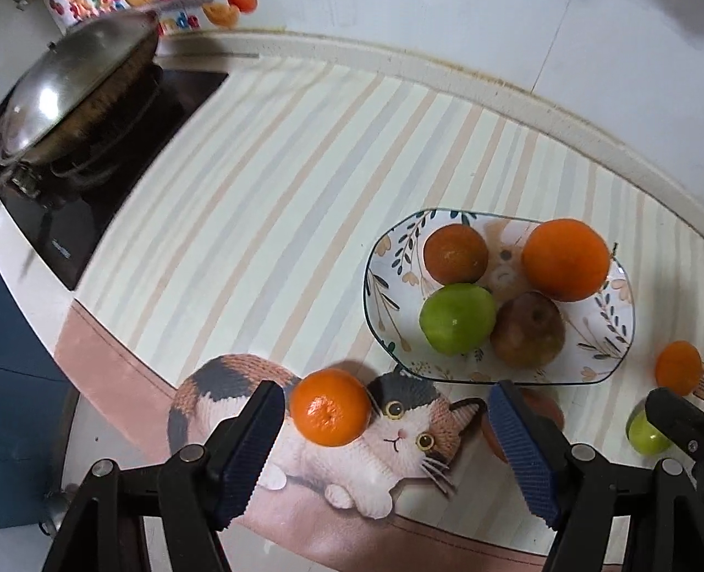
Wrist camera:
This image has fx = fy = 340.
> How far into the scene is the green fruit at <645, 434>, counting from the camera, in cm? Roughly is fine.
Approximately 21 cm
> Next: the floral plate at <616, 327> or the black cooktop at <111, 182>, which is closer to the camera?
The floral plate
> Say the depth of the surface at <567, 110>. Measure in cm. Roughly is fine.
Approximately 33 cm
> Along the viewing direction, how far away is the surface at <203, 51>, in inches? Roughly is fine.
Approximately 19 in
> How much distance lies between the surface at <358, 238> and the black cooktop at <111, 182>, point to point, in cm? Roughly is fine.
Approximately 39 cm
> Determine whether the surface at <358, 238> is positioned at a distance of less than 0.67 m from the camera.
Yep
